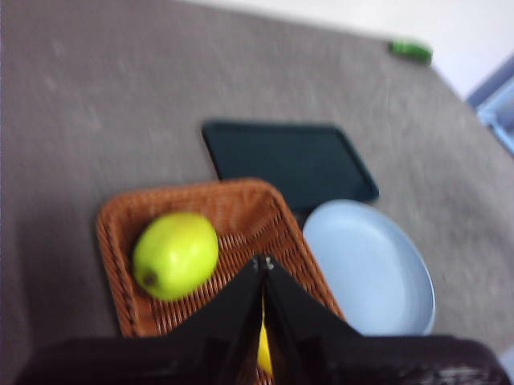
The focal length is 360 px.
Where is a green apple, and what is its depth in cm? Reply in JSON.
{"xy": [175, 252], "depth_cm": 30.4}
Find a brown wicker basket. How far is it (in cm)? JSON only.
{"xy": [249, 212], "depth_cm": 42.6}
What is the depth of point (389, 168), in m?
0.657
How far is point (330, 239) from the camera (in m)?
0.497
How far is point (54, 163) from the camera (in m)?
0.394
